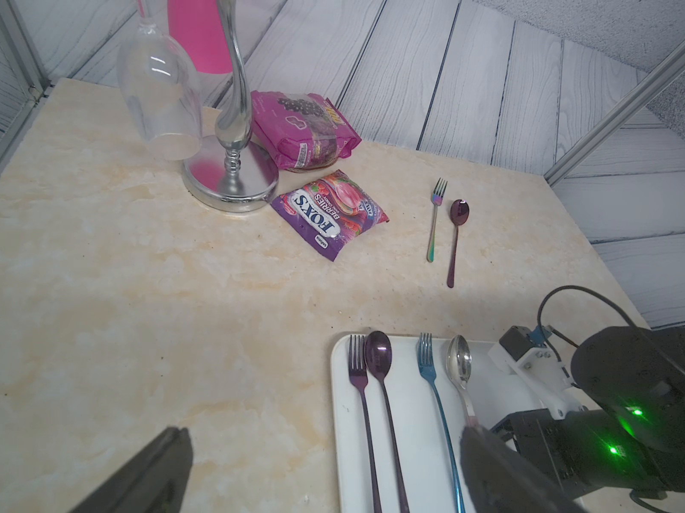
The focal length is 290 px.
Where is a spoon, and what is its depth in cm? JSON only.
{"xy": [459, 210], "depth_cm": 54.5}
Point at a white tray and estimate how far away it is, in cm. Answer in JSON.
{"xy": [499, 392], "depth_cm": 38.9}
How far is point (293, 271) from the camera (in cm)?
39.5
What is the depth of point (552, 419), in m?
0.274
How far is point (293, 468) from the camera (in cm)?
28.1
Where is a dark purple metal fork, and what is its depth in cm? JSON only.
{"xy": [359, 380], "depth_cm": 33.6}
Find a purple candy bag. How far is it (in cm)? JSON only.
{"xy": [305, 132], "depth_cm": 44.3}
